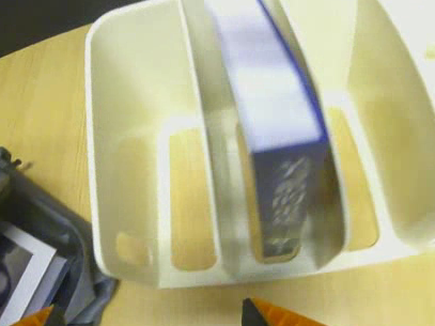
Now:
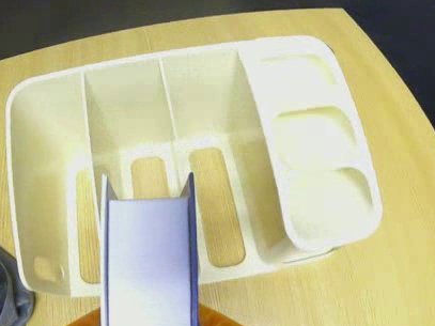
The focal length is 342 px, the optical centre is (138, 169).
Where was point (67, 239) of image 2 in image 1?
[159, 216]
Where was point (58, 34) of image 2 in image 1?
out of view
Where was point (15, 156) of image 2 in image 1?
[98, 101]
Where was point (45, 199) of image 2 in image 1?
[134, 162]
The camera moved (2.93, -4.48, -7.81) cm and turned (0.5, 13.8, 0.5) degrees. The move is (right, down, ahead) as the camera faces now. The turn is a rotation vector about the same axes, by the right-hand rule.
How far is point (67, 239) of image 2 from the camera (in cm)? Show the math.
In image 1: (159, 216)
Lens distortion: too large to triangulate
Estimated depth ~ 43.6 cm
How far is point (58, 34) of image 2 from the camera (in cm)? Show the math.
In image 1: out of view, so can't triangulate
Estimated depth ~ 57.9 cm
